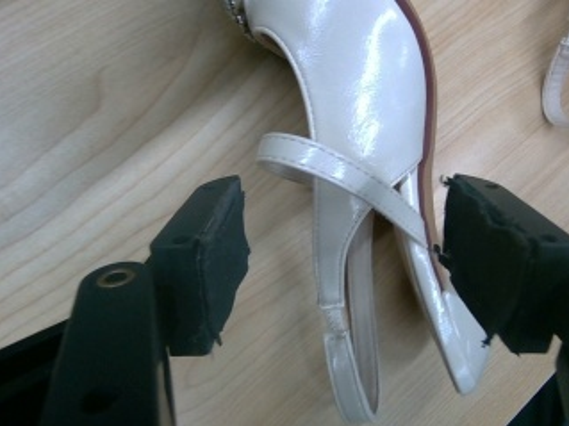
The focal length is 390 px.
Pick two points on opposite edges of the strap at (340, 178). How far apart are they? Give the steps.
Real size ≈ 6.1 cm
Endpoints: (262, 138), (421, 219)
Size in the image = √((421 - 262)² + (219 - 138)²) = 178 px
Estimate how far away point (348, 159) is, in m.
0.11
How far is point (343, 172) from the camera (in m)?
0.11
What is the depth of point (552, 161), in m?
0.22
